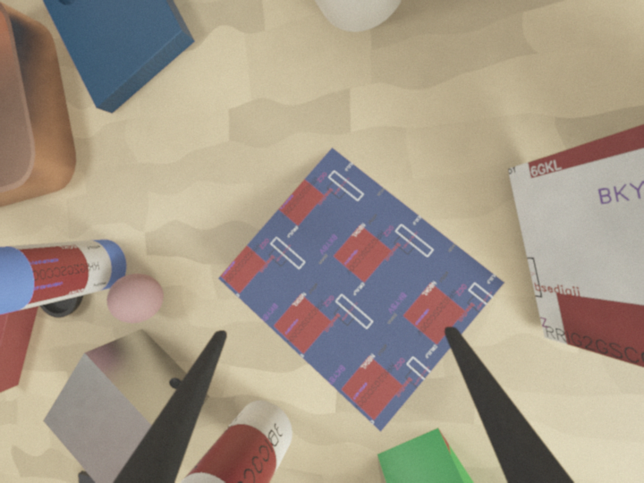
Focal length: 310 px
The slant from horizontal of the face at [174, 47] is 90°.
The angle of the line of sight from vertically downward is 16°.
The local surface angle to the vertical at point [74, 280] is 0°.
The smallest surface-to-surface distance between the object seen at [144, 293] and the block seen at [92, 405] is 0.7 inches.
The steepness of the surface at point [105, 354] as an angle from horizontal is 90°.
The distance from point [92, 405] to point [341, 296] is 8.0 inches.
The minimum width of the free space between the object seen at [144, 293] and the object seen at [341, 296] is 2.7 inches.
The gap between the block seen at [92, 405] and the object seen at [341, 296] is 4.2 inches.
